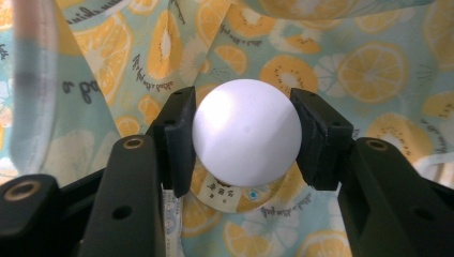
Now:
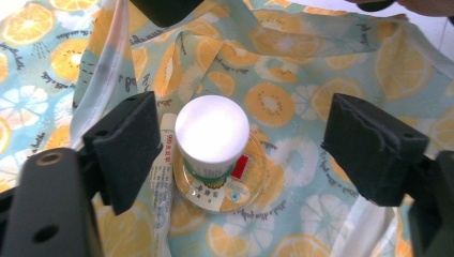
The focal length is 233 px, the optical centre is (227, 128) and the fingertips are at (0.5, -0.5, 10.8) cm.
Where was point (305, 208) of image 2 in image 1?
[334, 200]
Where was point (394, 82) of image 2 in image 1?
[451, 47]
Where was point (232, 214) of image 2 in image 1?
[251, 212]
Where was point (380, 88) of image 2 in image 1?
[431, 54]
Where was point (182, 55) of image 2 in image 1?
[181, 25]
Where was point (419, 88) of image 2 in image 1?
out of view
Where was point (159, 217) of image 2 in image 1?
[168, 222]
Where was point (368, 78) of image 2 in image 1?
[414, 42]
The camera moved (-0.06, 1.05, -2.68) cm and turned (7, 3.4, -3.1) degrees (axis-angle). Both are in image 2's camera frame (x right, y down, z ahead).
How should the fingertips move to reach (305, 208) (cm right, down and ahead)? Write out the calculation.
In image 1: (334, 200)
Lens distortion: small
With the camera's turn undone = (334, 200) rotated by (-7, -3.4, 3.1) degrees = (317, 236)
Disparity in y = 236 − 208 = 28 px
Pixels from centre = 236 − 128 = 108 px
Depth = (focal length × move down − pixels from centre × move ahead) / disparity = (233 × 1.05 − 108 × (-2.68)) / 28 = (244.65 − (-289.44)) / 28 = 534.09 / 28 = 19.1 cm
Right of the camera = (x − centre x) × depth / focal length = (305 − 227) × 19.1 / 233 = 6.4 cm
Down from the camera = (y − centre y) × depth / focal length = (208 − 128) × 19.1 / 233 = 6.6 cm
Offset = (right, down, depth) − fingertips = (6.4, 6.6, 19.1) − (0.5, -0.5, 10.8) = (5.9, 7.1, 8.3) cm
Between the fingers? no
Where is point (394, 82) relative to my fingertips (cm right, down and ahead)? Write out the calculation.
In image 1: (451, 47)
Lens distortion: small
With the camera's turn undone = (451, 47) rotated by (-7, -3.4, 3.1) degrees = (423, 92)
Disparity in x = 423 − 394 = 29 px
Pixels from centre = 423 − 227 = 196 px
Depth = (focal length × move right − pixels from centre × move ahead) / disparity = (233 × (-0.06) − 196 × (-2.68)) / 29 = (-13.98 − (-525.28)) / 29 = 511.3 / 29 = 17.6 cm
Right of the camera ≈ 12.8 cm
Down from the camera ≈ -3.5 cm
Offset = (right, down, depth) − fingertips = (12.8, -3.5, 17.6) − (0.5, -0.5, 10.8) = (12.3, -3.0, 6.8) cm
Between the fingers? no
